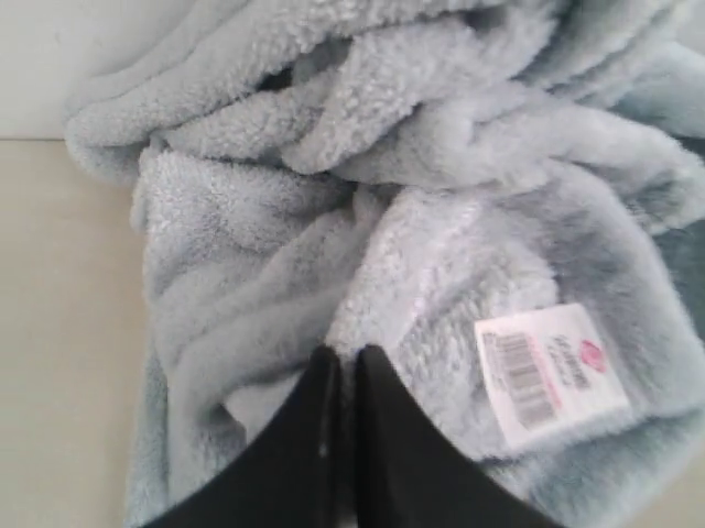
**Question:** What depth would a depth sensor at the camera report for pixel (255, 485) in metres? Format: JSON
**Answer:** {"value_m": 0.07}

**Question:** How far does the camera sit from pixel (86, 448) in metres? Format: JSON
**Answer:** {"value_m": 0.23}

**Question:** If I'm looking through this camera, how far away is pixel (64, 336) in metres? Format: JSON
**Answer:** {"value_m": 0.28}

